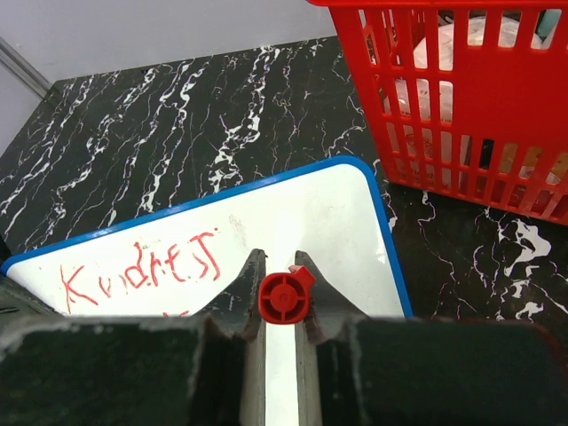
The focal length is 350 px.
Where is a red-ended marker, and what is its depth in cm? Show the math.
Location: (285, 292)
Edge pixels: (286, 272), (286, 323)
Apparent size = 323 − 272 = 51 px
Actual size ≈ 1.3 cm
Depth = focal length × actual size / apparent size = 350 × 1.3 / 51 = 8.9 cm
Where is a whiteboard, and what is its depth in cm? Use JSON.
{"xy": [162, 262], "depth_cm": 25.1}
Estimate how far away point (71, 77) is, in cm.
73.8
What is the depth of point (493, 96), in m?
0.214
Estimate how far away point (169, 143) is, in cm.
52.7
